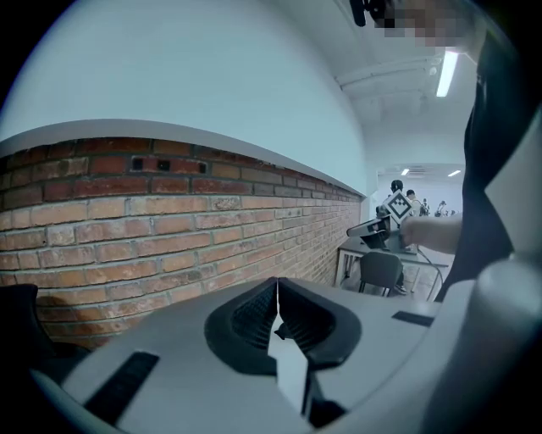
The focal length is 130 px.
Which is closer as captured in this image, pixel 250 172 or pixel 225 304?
pixel 225 304

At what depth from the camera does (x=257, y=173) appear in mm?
529

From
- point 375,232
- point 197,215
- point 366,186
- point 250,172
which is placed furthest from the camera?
point 366,186

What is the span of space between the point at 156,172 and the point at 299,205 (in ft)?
2.285

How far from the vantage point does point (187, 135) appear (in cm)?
24.9

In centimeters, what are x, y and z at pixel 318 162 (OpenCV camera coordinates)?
(24.5, -28.9, 62.2)

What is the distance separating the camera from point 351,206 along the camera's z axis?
1789 millimetres

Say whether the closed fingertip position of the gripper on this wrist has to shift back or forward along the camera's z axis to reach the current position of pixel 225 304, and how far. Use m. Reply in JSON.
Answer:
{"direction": "back", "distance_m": 0.043}

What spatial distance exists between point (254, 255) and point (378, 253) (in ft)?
3.951

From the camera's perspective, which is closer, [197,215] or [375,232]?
[375,232]

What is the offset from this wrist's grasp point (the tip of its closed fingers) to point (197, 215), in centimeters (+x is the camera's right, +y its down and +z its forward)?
(-24.8, -5.8, 26.8)

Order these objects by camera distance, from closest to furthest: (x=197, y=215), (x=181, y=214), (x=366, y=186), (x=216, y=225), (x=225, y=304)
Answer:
1. (x=225, y=304)
2. (x=181, y=214)
3. (x=197, y=215)
4. (x=216, y=225)
5. (x=366, y=186)

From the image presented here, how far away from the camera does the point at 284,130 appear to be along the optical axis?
422 millimetres

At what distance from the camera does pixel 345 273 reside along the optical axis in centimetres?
191.4

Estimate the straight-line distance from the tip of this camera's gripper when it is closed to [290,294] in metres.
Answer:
0.023

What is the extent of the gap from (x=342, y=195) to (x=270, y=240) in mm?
1205

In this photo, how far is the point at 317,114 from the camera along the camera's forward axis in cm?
60.7

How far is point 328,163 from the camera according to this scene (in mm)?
712

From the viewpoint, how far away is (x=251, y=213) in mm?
529

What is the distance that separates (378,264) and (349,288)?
3.048ft

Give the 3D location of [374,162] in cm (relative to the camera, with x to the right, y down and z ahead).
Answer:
(215.2, -115.5, 214.8)

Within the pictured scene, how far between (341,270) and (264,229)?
136.5 cm

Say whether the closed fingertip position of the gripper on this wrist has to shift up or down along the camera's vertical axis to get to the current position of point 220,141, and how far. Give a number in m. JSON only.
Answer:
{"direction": "up", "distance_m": 0.262}

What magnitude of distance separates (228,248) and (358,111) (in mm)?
3090

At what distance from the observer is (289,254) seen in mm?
728

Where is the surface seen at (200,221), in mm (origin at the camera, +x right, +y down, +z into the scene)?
(-235, 15, 385)

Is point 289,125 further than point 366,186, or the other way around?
point 366,186
